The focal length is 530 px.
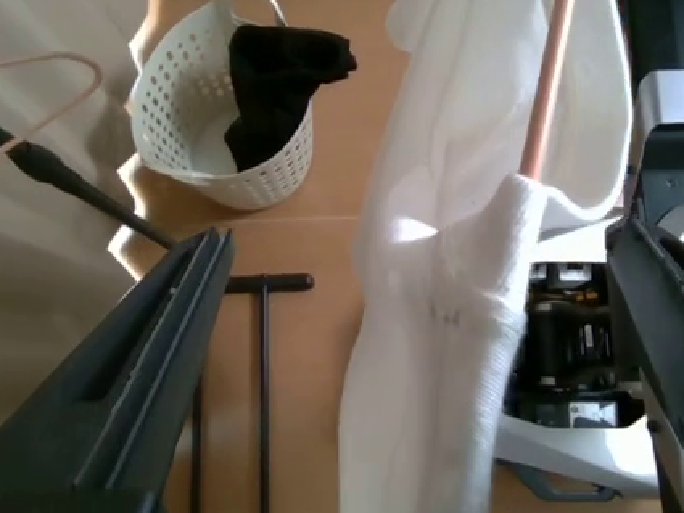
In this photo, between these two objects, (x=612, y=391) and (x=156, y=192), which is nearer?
(x=612, y=391)

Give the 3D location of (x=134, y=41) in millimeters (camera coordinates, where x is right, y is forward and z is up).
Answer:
(-586, 1544, 614)

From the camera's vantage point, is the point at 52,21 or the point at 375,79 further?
the point at 375,79

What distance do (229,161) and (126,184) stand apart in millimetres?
285

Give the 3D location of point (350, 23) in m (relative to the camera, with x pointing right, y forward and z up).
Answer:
(0.028, 1.576, 0.698)

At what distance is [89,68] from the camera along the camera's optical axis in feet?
4.253

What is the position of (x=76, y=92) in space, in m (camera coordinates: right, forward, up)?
(-0.599, 1.240, 0.372)

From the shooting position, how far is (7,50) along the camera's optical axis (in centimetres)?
101.6

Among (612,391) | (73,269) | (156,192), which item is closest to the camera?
(612,391)

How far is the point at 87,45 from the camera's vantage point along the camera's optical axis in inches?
50.98

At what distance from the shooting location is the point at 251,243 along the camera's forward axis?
4.735ft

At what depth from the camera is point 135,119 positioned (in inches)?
48.45

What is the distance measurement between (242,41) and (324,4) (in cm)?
54.9

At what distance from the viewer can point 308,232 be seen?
1.429 m

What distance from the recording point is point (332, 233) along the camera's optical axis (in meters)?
1.419

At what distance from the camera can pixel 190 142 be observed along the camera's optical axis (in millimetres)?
1468

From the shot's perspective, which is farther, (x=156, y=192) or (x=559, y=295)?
(x=156, y=192)

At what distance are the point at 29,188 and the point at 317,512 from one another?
94.7 centimetres

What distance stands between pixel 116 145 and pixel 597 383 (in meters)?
1.290

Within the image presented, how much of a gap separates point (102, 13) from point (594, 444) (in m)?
1.500

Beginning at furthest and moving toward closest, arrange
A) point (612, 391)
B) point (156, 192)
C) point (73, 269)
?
point (156, 192) > point (73, 269) > point (612, 391)

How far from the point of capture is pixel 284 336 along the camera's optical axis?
4.496ft

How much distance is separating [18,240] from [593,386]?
1122 mm
